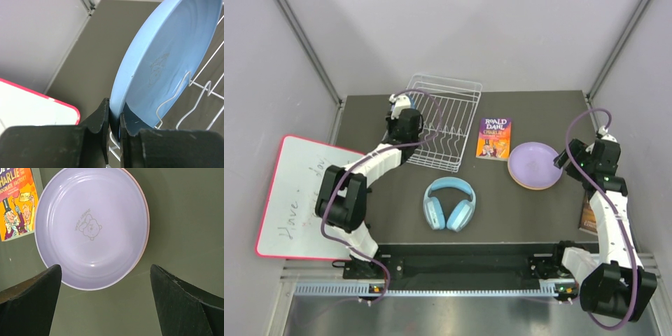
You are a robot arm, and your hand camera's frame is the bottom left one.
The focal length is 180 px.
distance from the lilac plate seen at [91, 223] to the spot at [40, 220] is roughly 9.3 cm
The z-distance from the camera to the spot at [98, 230] is 29.9 cm.
Looking through the camera, the lilac plate seen at [91, 223] is about 30.3 cm away.
Looking through the camera, the spot at [3, 305] is about 6.8 cm away.
The camera is separated from the spot at [136, 213] by 26.0 cm.
The image puts the spot at [40, 220] at a depth of 31.0 cm.
